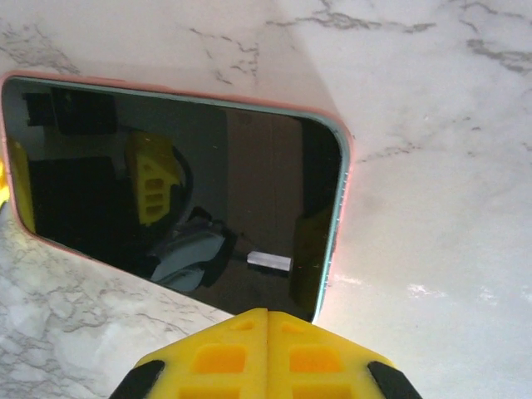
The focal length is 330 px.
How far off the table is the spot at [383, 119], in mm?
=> Its height is 0mm.
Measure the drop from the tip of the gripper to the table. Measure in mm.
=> I'd estimate 30mm.
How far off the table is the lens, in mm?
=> The camera is at 105mm.
